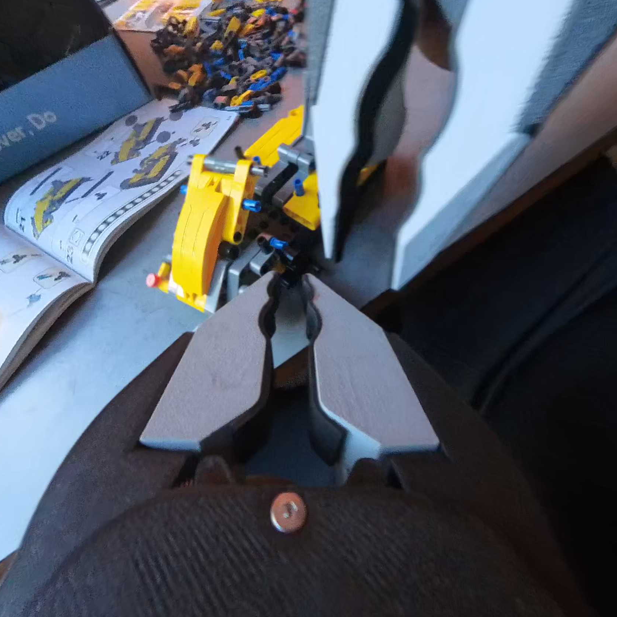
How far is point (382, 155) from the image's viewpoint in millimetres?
149

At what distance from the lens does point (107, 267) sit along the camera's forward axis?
20.4 cm

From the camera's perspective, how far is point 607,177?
0.263m

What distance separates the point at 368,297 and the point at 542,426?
0.103 m

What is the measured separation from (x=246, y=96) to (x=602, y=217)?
30.6 centimetres

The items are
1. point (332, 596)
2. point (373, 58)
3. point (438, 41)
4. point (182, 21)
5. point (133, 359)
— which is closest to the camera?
point (332, 596)

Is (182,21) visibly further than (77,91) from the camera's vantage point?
Yes

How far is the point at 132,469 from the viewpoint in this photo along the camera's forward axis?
0.190 feet

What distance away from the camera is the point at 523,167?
188 millimetres

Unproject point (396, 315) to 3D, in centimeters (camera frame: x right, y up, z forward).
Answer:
(6.1, -0.5, 21.5)

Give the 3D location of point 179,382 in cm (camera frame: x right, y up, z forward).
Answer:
(-3.4, -1.9, 7.6)

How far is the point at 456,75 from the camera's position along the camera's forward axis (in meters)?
0.091

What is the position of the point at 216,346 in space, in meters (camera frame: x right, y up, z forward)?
(-0.028, -0.011, 0.089)

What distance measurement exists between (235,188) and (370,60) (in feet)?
0.228

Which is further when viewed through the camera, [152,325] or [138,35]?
[138,35]

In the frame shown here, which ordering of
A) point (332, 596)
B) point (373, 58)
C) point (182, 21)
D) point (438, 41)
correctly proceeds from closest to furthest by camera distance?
point (332, 596)
point (373, 58)
point (438, 41)
point (182, 21)

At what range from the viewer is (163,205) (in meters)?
0.221

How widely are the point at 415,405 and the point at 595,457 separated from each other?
0.342 ft

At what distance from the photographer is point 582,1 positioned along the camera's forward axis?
0.072m

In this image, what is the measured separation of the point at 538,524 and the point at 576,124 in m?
0.244

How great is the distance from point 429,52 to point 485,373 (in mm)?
195

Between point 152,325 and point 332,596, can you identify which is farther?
point 152,325

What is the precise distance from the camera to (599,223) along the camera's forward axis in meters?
0.248
